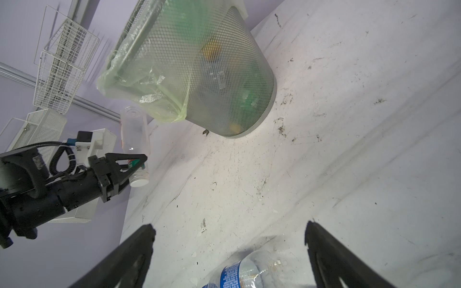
Q1. Is the blue-labelled bottle @ (239, 271) left or right of the robot hand? Tell me briefly.
A1. My answer: right.

Q2. Right or left: which way to slide the gripper toward the bin @ (212, 74)? Tell me briefly.
A2. Left, no doubt.

Q3. How far away from the viewer does the bin @ (212, 74) sit? Tell me briefly.
A3. Approximately 0.261 meters.

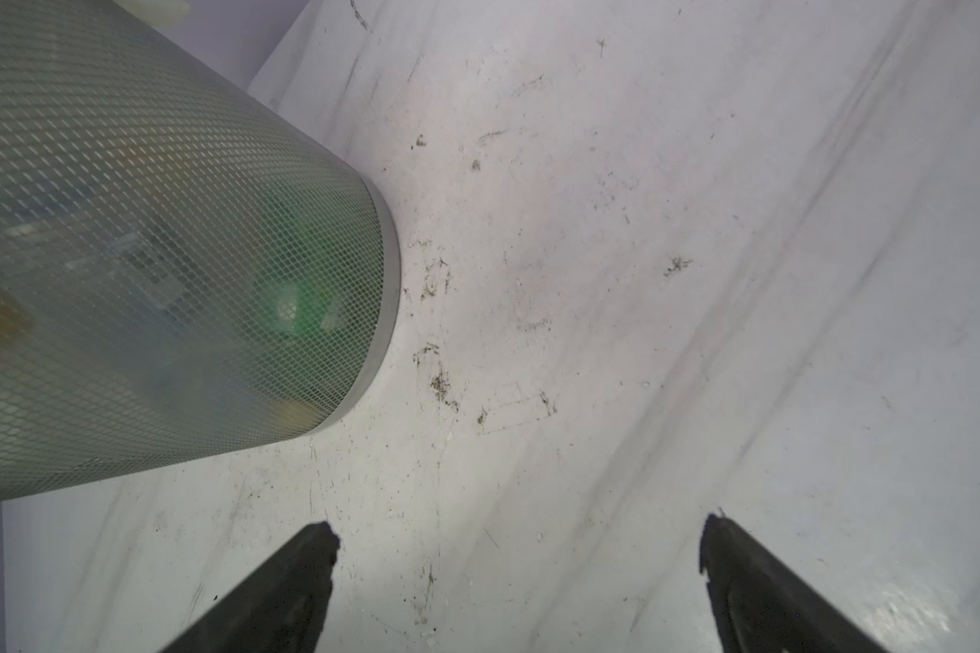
Q4. Is the bin @ (172, 251) left or right of the robot hand? Tell me briefly.
A4. My answer: left.

Q5. How far away from the viewer does the bin @ (172, 251) sit? Tell me briefly.
A5. Approximately 0.162 meters.

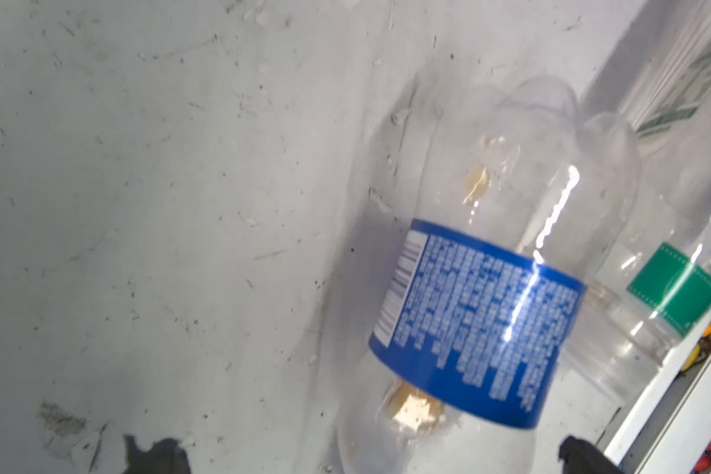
Q6. Is the blue-label bottle @ (478, 318) left or right of the robot hand? Tell me briefly.
A6. My answer: right.

Q7. How far away from the viewer does the green-label bottle @ (675, 292) sit? Tell me briefly.
A7. Approximately 0.124 meters.

